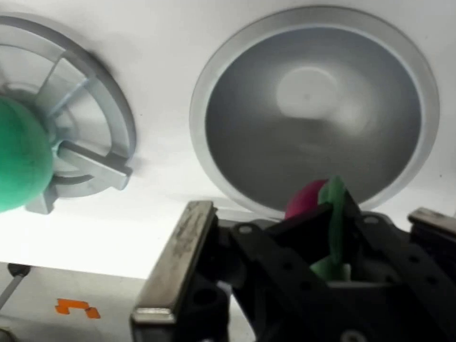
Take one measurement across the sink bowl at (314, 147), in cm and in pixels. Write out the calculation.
Actual size ≈ 15.4 cm
Edge pixels: (190, 121), (438, 98)
Apparent size = √((438 - 190)² + (121 - 98)²) = 249 px
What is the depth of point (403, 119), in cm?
21.6
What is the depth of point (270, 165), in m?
0.26
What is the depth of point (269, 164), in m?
0.26
